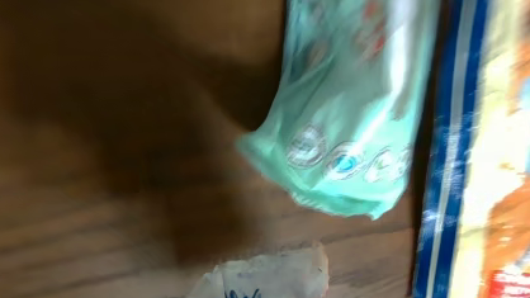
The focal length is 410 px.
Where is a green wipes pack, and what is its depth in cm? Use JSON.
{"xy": [329, 146], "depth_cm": 12.7}
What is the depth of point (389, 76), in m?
0.12
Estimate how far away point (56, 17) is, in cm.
14.6
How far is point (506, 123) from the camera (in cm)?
14.2
